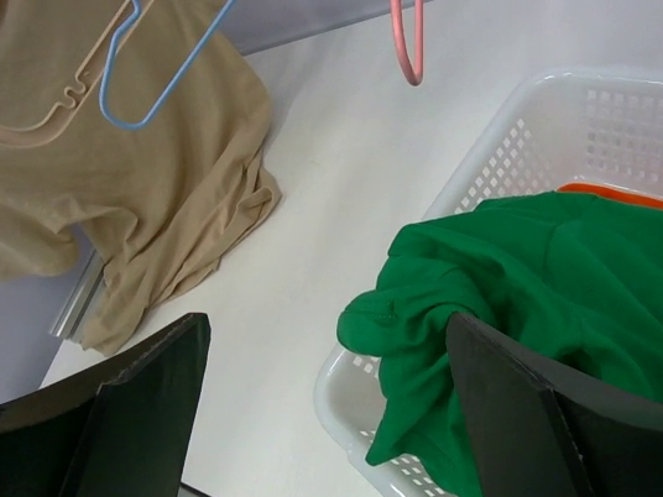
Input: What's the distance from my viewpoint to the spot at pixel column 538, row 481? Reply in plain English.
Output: It's about 3.3 inches away.
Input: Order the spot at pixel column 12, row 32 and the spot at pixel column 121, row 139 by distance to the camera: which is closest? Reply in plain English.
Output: the spot at pixel column 12, row 32
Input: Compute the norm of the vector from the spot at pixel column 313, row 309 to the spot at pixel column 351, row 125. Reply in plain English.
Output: Straight line: 10.6 inches.
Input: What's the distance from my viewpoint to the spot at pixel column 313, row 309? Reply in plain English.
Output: The depth is 21.5 inches.
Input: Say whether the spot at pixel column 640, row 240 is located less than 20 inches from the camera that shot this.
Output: yes
